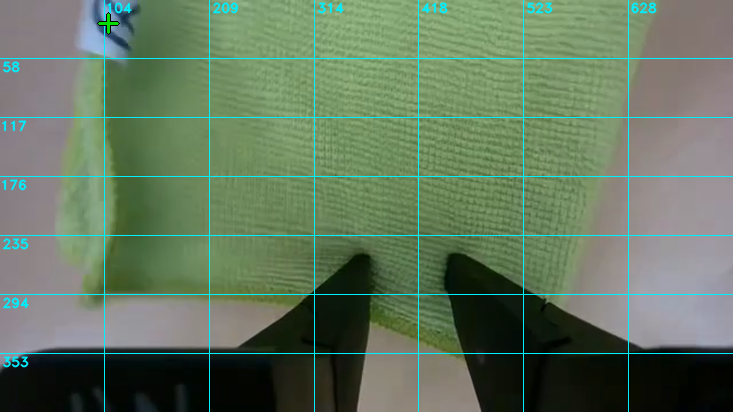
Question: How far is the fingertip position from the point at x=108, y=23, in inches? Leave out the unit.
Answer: 4.0

